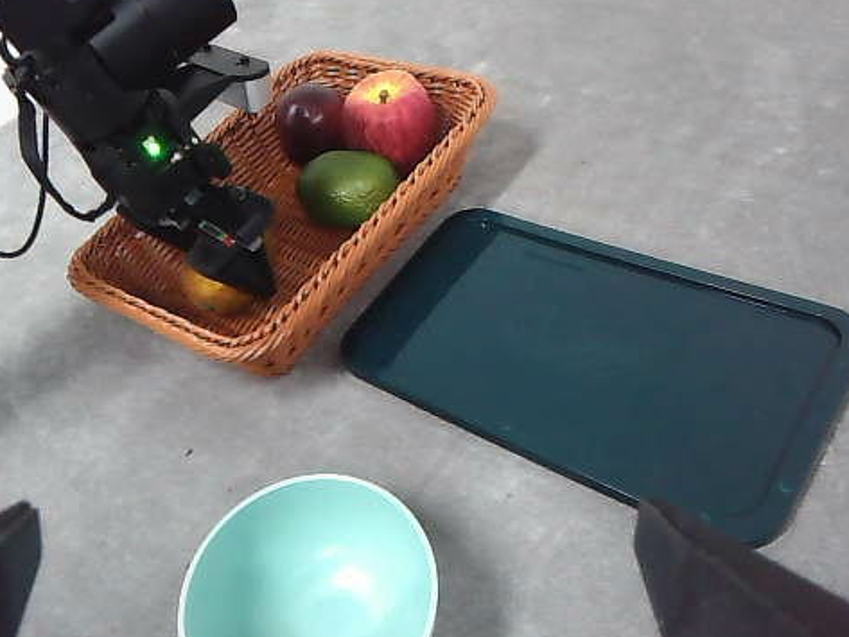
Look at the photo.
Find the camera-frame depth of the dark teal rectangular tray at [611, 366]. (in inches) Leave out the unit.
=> 18.3
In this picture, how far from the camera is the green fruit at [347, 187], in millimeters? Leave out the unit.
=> 549
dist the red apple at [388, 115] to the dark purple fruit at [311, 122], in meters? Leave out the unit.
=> 0.067
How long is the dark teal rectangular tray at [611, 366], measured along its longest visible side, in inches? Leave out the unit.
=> 10.7
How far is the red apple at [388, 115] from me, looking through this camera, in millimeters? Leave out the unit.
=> 561
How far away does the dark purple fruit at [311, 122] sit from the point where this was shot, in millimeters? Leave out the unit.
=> 599
